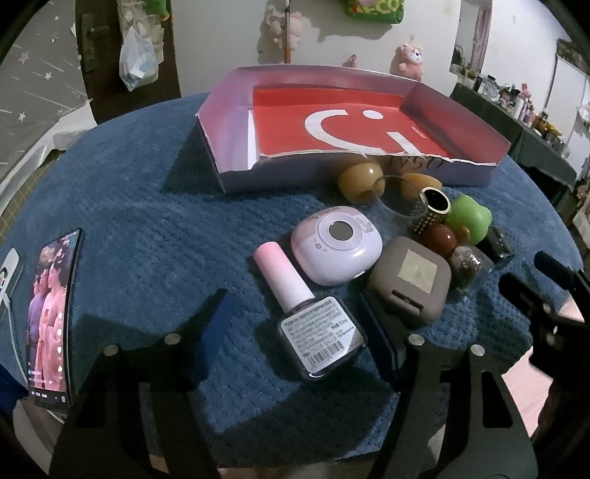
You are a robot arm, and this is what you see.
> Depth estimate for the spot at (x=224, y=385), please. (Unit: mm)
About 95 millimetres
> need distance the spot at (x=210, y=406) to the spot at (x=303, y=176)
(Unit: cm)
About 16.2 centimetres
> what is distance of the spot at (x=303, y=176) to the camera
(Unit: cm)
About 16.6 centimetres
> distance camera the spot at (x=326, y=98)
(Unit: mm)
About 297 millimetres
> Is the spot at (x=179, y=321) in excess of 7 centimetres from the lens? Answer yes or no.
Yes
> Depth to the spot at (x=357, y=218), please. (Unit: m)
About 0.139 metres
